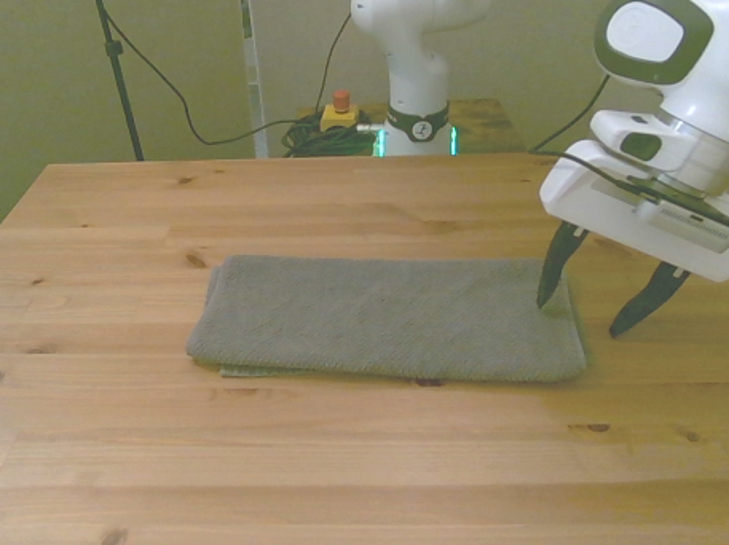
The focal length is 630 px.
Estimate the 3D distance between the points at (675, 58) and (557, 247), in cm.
20.0
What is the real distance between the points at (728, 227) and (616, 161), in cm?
12.9
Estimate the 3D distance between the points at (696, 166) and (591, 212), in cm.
9.4
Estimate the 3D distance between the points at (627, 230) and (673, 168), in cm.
7.6
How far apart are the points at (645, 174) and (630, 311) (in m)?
0.156
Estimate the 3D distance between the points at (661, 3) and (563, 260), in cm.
24.6
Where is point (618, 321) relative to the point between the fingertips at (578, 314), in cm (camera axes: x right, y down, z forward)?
4.1, 0.6, -0.1
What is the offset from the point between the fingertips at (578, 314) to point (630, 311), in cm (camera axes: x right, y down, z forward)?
4.6, -0.6, -1.6
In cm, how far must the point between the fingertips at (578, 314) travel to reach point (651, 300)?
7.0
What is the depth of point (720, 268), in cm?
59.1
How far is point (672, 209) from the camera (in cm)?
57.9
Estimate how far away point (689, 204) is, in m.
0.561
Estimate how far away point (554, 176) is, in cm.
59.0
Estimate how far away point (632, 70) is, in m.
0.567
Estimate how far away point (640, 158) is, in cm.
54.7
